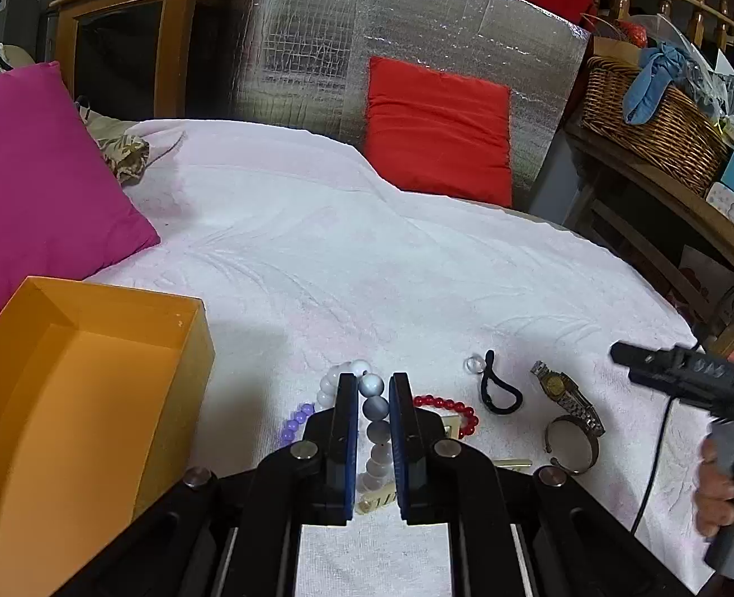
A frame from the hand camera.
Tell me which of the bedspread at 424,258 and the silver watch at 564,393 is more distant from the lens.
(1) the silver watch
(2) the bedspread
(2)
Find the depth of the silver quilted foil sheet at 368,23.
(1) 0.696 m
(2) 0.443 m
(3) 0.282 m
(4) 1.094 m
(1)
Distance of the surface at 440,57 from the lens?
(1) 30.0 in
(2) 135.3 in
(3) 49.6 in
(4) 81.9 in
(1)
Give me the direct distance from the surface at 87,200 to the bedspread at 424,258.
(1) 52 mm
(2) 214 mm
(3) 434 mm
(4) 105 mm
(3)
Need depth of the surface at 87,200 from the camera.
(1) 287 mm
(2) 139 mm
(1)
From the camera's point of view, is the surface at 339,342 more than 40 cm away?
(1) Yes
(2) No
(2)
